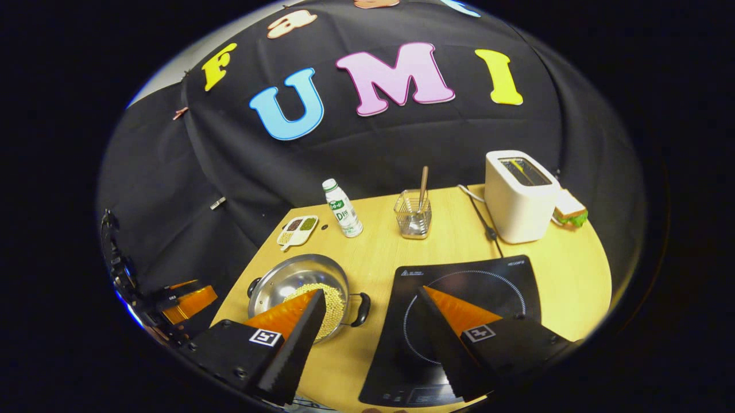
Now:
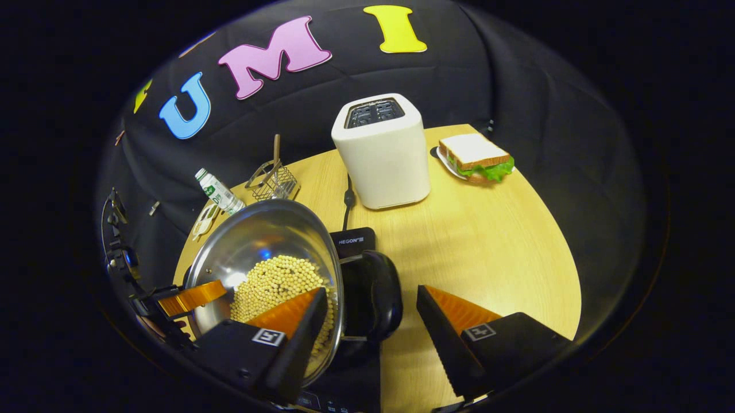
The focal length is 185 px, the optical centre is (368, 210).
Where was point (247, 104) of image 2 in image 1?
[366, 122]
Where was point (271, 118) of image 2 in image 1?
[387, 143]
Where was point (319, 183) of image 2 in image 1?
[450, 216]
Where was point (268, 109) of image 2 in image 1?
[388, 134]
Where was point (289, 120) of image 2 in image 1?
[405, 149]
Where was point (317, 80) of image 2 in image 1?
[439, 117]
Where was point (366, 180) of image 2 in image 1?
[522, 222]
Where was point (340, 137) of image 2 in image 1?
[524, 191]
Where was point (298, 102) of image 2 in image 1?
[419, 135]
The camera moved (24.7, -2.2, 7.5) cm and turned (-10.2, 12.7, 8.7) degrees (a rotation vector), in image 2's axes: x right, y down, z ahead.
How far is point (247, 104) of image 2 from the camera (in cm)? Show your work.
In image 1: (366, 122)
Lens distortion: too large to triangulate
Depth by eye ≈ 46.6 cm
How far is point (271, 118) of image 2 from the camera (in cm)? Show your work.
In image 1: (387, 143)
Lens distortion: too large to triangulate
Depth by eye ≈ 54.0 cm
